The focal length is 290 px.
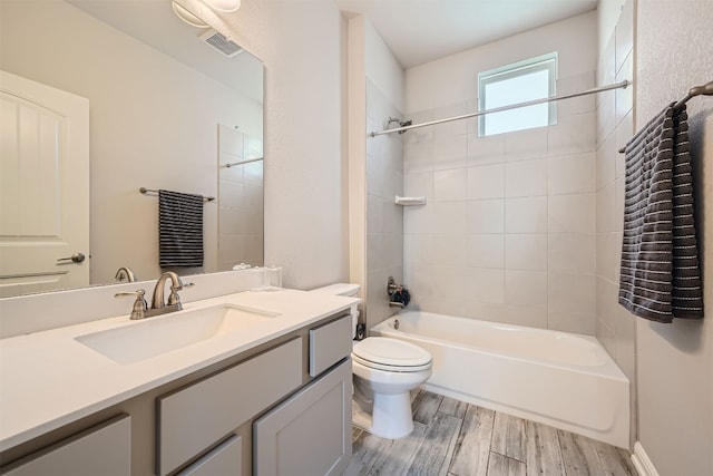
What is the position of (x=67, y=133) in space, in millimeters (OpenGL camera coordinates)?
(-843, 305, -845)

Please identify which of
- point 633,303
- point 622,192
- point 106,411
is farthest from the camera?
point 622,192

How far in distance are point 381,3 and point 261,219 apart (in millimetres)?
1754

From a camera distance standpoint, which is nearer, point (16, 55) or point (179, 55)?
point (16, 55)

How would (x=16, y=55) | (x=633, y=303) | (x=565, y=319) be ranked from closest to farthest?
(x=16, y=55)
(x=633, y=303)
(x=565, y=319)

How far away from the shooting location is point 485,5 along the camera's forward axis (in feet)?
6.64

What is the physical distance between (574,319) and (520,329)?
369 millimetres

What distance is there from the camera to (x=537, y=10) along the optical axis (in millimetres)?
2096

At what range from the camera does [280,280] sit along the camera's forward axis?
1.51 m

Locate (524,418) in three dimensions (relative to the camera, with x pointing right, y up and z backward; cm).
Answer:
(99, -107, -171)

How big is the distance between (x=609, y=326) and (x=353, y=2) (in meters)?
2.70

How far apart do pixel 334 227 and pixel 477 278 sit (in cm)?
135

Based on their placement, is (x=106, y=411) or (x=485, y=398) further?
(x=485, y=398)

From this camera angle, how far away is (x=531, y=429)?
5.32 ft

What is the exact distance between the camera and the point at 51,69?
816 mm

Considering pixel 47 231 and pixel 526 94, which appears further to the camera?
pixel 526 94

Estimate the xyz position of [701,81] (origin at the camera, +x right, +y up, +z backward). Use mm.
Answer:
(1067, 483, -896)

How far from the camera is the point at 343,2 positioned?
2.01m

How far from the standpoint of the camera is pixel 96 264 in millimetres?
909

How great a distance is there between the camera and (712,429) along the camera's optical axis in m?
0.85

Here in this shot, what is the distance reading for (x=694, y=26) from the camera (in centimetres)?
93

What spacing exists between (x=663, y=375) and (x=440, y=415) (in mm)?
1076

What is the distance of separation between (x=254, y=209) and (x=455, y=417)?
65.8 inches
